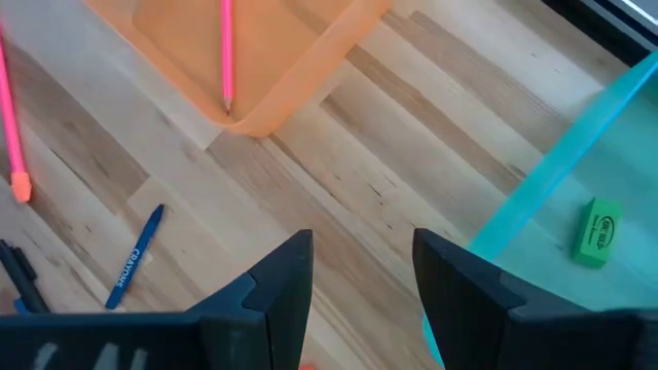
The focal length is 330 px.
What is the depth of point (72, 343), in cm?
3.5
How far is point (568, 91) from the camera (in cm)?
26.0
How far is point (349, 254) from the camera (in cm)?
25.5
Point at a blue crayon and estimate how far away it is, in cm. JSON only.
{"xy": [134, 256], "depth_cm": 26.1}
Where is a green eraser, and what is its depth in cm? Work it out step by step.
Pixel: (597, 231)
Edges: (583, 265), (604, 200)
Span in the image = √((604 - 583)² + (265 - 200)²) = 68 px
Actual span ≈ 5.0 cm
Distance = focal length · actual span / span in the image = 330 · 5.0 / 68 = 24.3 cm
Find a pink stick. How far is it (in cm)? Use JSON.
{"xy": [225, 51], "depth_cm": 27.0}
